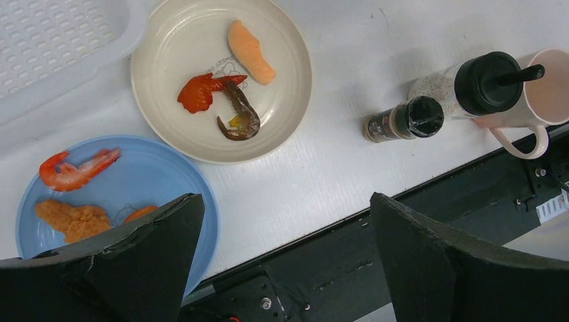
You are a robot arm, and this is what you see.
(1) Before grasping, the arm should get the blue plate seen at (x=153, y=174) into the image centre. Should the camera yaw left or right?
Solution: Left.
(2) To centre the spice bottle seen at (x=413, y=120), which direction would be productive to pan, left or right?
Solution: Right.
